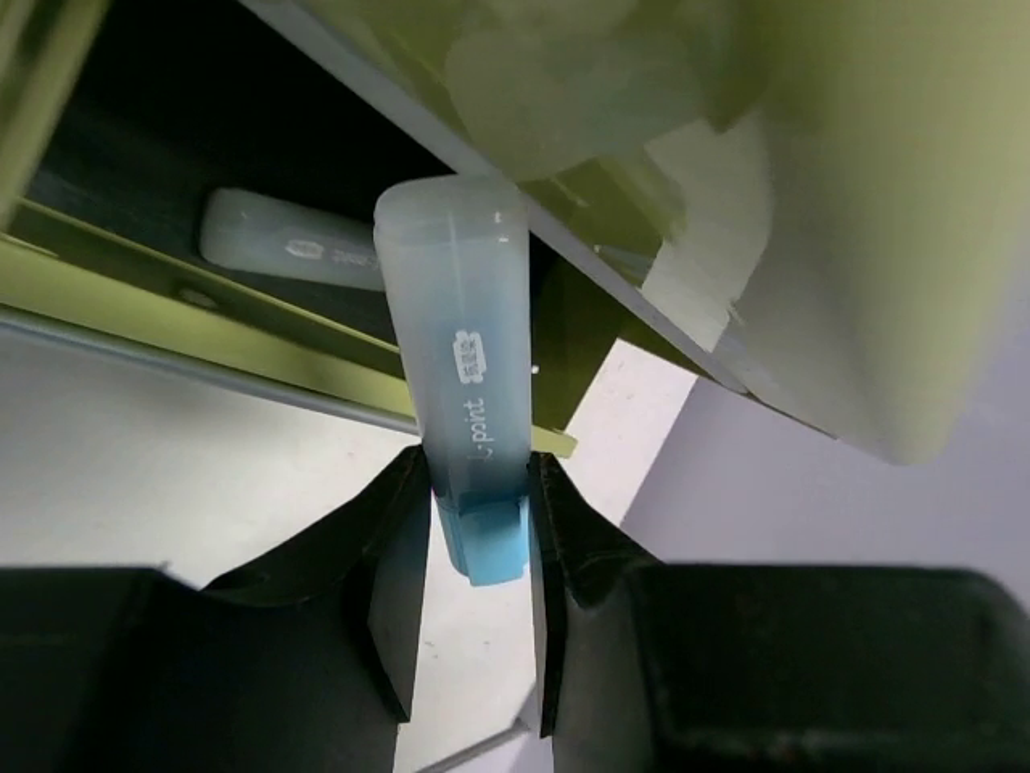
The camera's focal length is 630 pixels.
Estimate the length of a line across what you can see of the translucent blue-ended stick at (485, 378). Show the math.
Physical span ~ 2.3 cm
Endpoints: (408, 382), (530, 377)
Span in pixels = sqrt((530 - 408)**2 + (382 - 377)**2) = 122 px
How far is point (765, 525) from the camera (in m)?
0.612
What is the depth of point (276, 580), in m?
0.072
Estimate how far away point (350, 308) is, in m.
0.246
